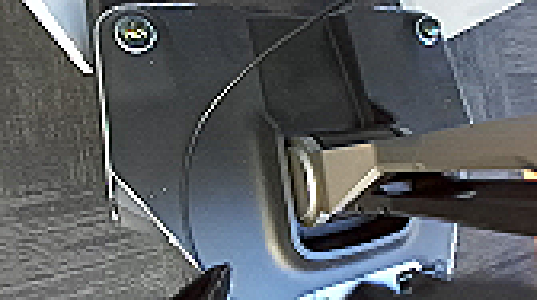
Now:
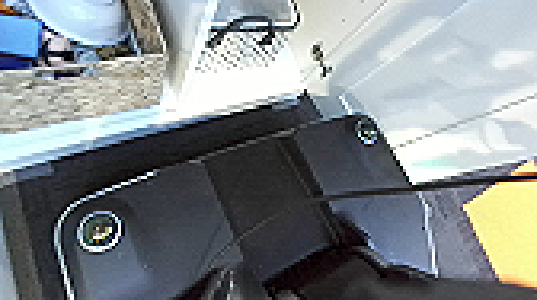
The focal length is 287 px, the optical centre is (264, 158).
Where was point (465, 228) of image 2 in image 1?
hidden
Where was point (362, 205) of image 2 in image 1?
[402, 99]
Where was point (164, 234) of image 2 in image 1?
[194, 59]
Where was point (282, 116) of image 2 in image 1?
hidden
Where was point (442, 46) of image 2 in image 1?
out of view
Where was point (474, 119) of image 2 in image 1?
out of view
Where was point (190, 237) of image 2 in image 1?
[218, 70]
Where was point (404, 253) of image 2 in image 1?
hidden
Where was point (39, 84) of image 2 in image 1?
out of view
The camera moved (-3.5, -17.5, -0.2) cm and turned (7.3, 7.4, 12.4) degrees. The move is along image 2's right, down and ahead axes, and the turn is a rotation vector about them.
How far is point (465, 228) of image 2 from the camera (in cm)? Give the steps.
In image 1: hidden, so can't triangulate
Estimated depth ≈ 107.0 cm
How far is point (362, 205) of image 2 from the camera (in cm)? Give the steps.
In image 1: (402, 99)
Lens distortion: small
Without the rotation = (402, 99) rotated by (-7.3, -7.4, -12.4) degrees = (346, 116)
Shift in y = 116 − 205 = -89 px
Pixels from centre = 116 − 158 = -42 px
Depth = (focal length × move down − pixels from centre × move ahead) ÷ shift = (287 × (-17.5) − (-42) × (-0.2)) ÷ (-89) = (-5022.5 − 8.4) ÷ (-89) = -5030.9 ÷ (-89) = 56.5 cm
